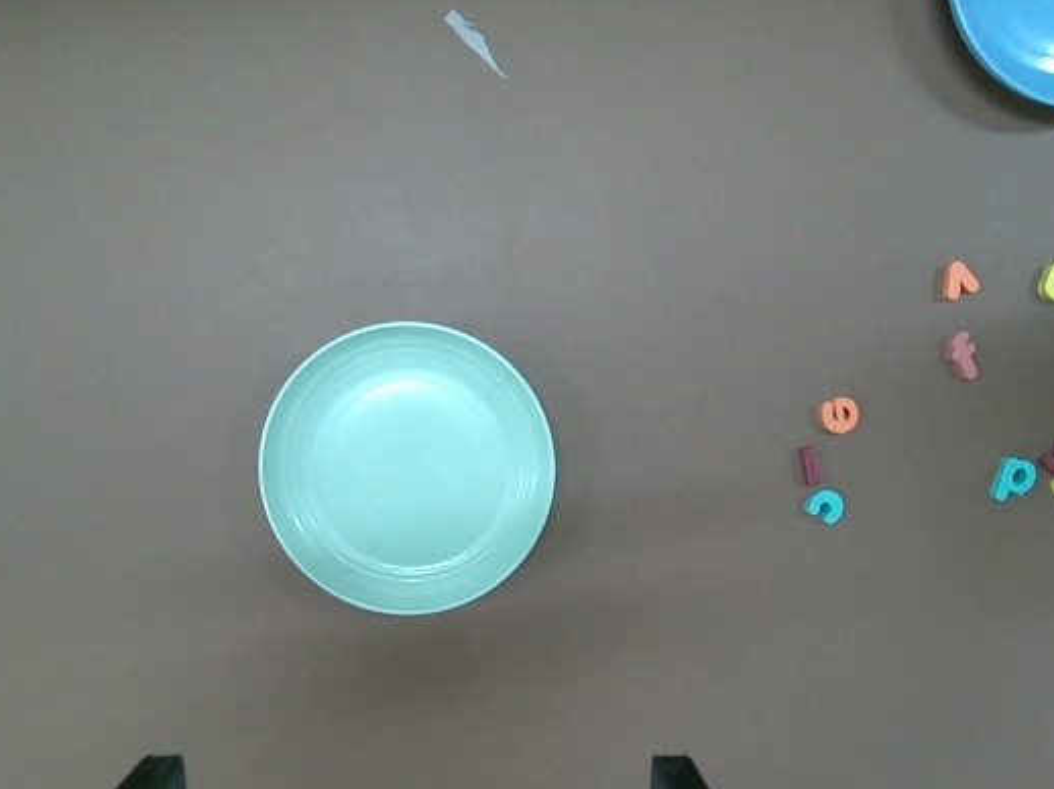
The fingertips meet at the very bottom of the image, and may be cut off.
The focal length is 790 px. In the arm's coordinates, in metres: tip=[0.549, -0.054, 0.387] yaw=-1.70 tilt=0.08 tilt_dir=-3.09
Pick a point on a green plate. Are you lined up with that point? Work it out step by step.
Green plate: pixel (407, 468)
Where the gripper would land: (447, 472)
Offset right in the image ~ -0.027 m
Offset up in the image ~ 0.004 m
Image right, in the arm's axes = (cos(yaw), sin(yaw)) = (cos(-1.70), sin(-1.70)) = (-0.129, -0.992)
Image up, in the arm's axes = (-sin(yaw), cos(yaw)) = (0.992, -0.129)
Move = offset right * image right + offset up * image up = -0.027 * (-0.129, -0.992) + 0.004 * (0.992, -0.129) = (0.007, 0.026) m
New position = tip + move = (0.549, -0.054) + (0.007, 0.026) = (0.556, -0.028) m
Length of the move = sqrt(0.007**2 + 0.026**2) = 0.027 m
Lined up (within 0.02 m)? 0.027 >= 0.02, so no
